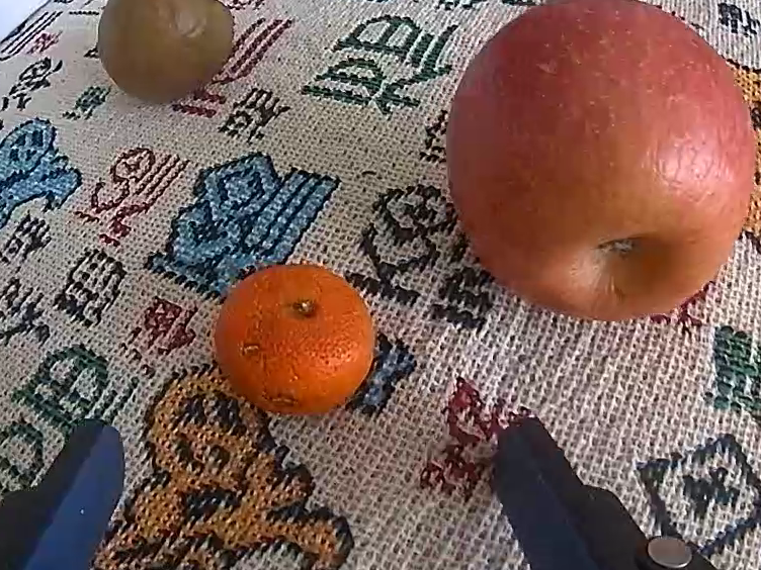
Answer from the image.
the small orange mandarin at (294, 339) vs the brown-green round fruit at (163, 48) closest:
small orange mandarin
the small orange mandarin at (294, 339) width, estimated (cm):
3
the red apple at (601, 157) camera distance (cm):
9
